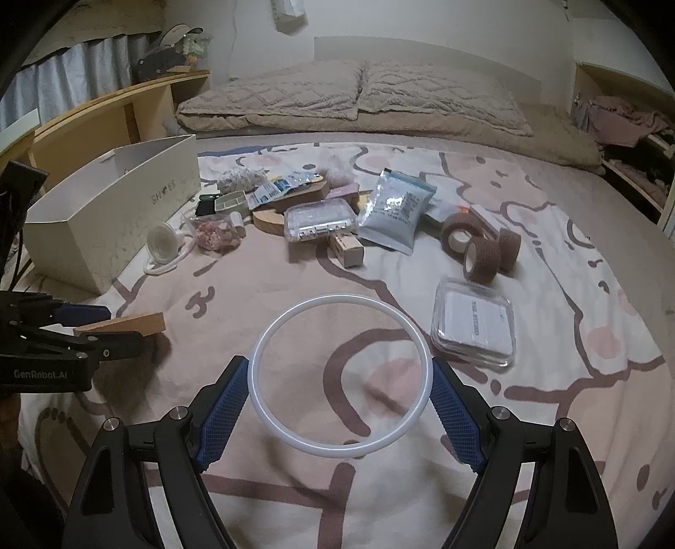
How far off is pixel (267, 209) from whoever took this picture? 310 millimetres from the camera.
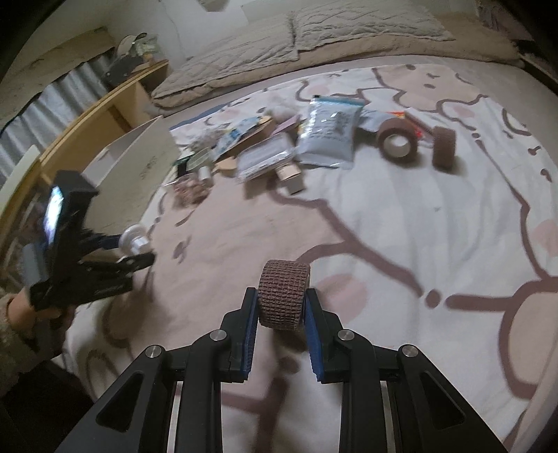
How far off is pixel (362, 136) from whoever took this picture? 225 millimetres from the camera.
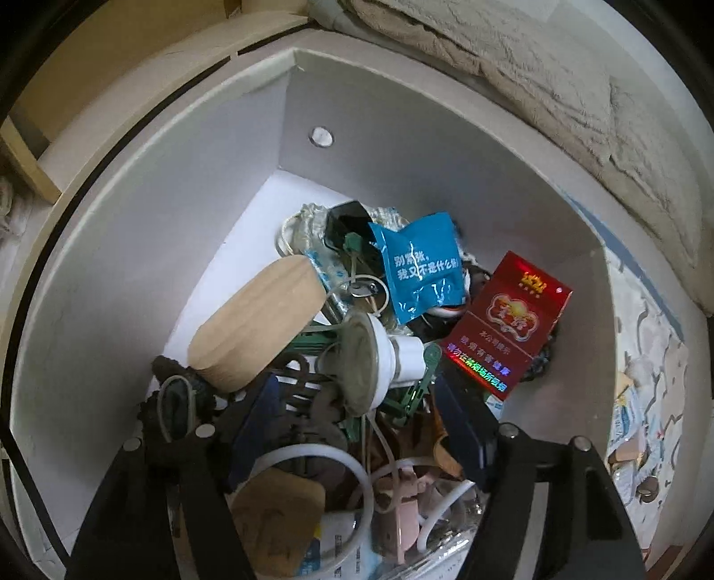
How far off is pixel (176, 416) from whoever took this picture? 117 millimetres from the camera.
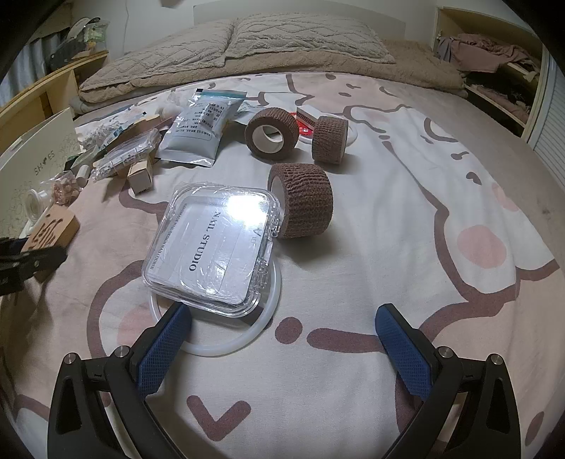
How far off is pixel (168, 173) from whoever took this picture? 171 millimetres from the camera.
